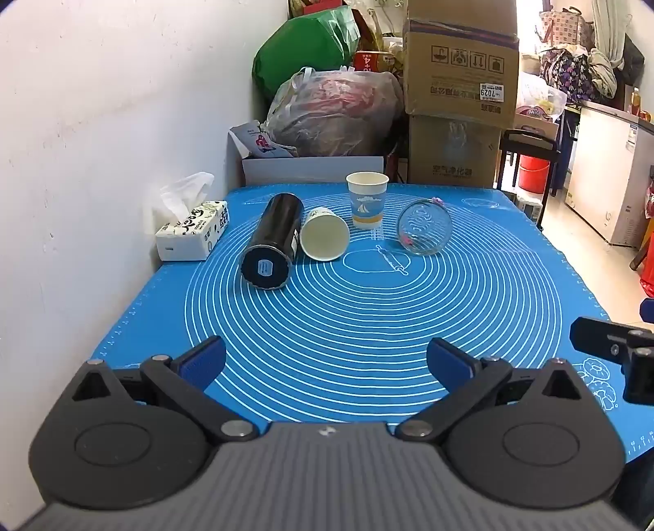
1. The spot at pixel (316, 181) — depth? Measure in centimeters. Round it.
Somewhere near 74 cm.
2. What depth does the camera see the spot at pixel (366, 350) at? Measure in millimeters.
Depth: 302 mm.
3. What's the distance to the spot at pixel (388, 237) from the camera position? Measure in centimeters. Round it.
It's 49 cm away.
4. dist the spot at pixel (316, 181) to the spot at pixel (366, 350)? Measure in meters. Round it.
Around 0.53 m.
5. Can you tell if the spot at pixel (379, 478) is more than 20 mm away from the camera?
yes
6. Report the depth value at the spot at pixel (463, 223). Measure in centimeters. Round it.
That's 53 cm.
